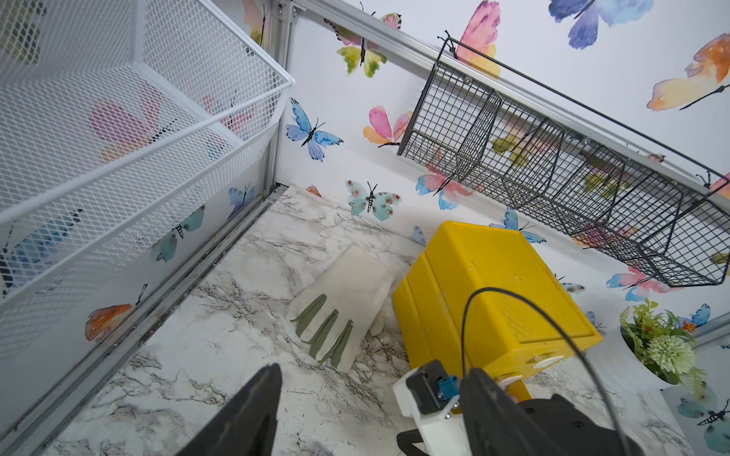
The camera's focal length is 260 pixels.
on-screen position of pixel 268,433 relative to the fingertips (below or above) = below
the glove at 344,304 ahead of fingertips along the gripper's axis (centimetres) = 32.4
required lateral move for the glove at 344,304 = left
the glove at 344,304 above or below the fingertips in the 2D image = above
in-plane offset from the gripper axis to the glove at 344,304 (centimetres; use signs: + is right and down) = (-4.7, 25.5)
